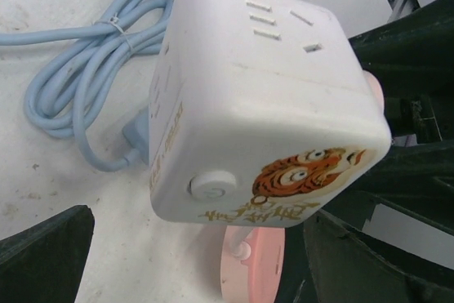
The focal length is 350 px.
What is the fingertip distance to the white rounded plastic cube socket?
Roughly 7.8 centimetres

